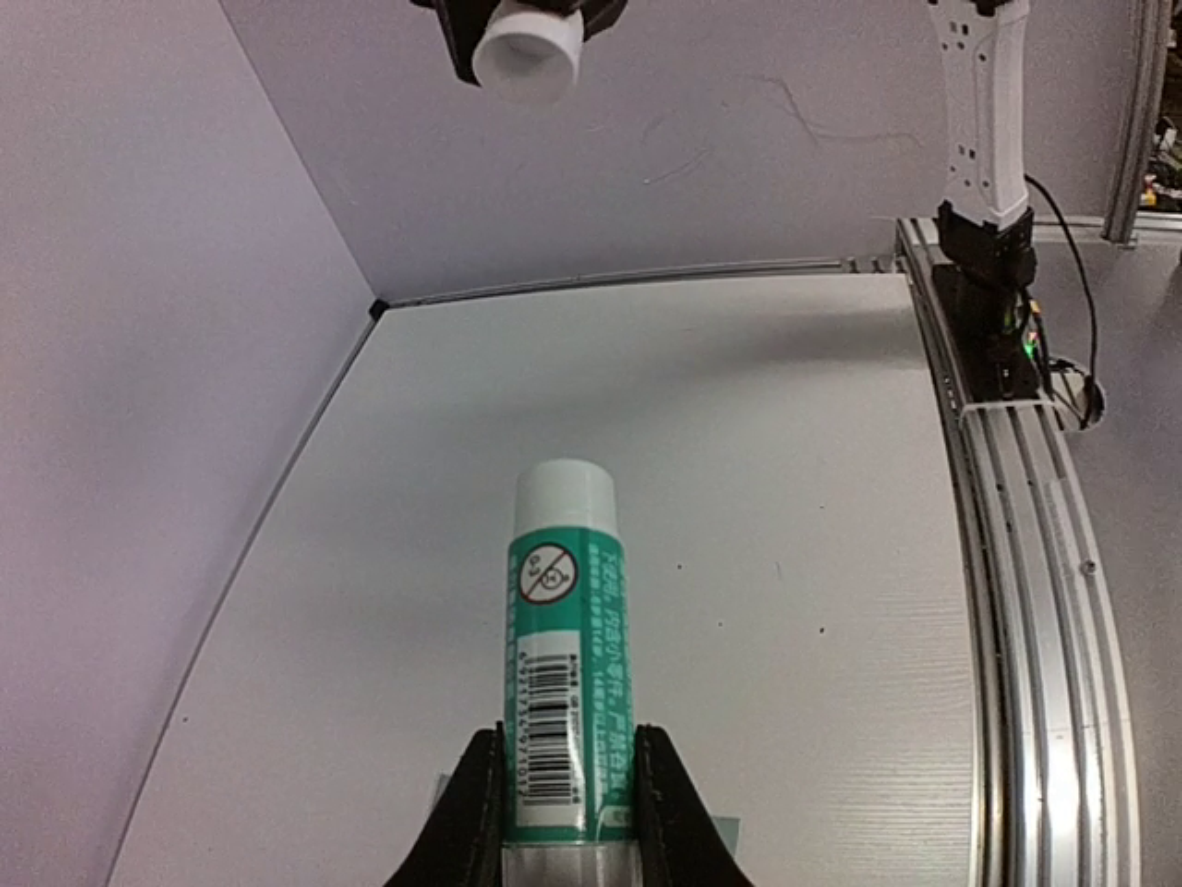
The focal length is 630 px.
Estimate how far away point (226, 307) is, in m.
0.639
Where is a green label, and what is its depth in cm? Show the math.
Position in the image: (567, 669)
Opposite edges: (506, 686), (630, 686)
Size in pixels = 630 - 506 = 124 px
Physical size ≈ 1.8 cm
Depth = focal length · physical size / size in pixels = 630 · 1.8 / 124 = 9.1 cm
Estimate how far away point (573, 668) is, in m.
0.084
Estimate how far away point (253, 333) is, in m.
0.683
